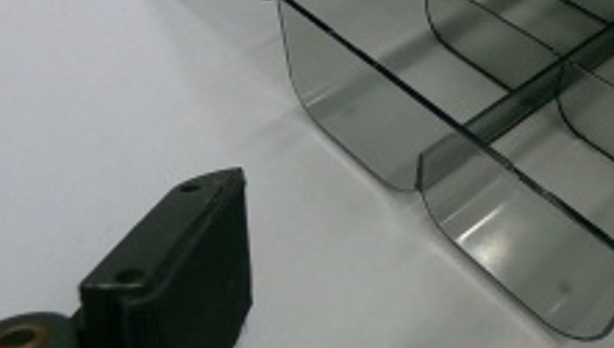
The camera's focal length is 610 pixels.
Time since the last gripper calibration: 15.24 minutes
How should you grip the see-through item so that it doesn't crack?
Hold it gently by a wall and avoid squeezing hard, since it looks like thin, rigid plastic.
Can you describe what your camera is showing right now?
A clear, smoky-tinted plastic tray with compartments sits on a pale surface, with a black gripper finger at the lower left.
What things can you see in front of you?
A clear compartmented tray, a black gripper finger, a pale surface
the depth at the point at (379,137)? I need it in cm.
17.0
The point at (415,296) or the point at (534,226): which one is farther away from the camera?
point at (415,296)
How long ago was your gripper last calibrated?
15.24 minutes ago
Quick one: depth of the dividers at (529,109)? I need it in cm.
17.7
